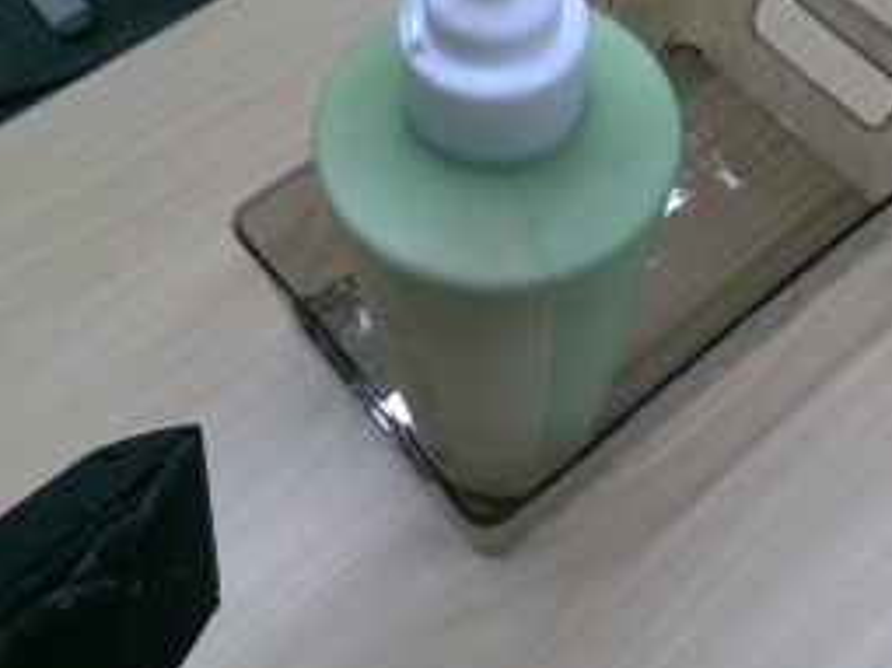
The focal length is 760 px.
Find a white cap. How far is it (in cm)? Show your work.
Pixel: (491, 43)
Endpoints: (407, 76), (582, 76)
Span in the image = 582 - 407 = 175 px
Real span ≈ 3.2 cm
Distance = focal length · real span / span in the image = 760 · 3.2 / 175 = 13.9 cm
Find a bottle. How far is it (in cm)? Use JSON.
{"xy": [501, 138], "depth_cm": 14.5}
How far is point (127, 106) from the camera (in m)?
0.393
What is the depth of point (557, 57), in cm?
13.7
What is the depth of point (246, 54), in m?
0.404
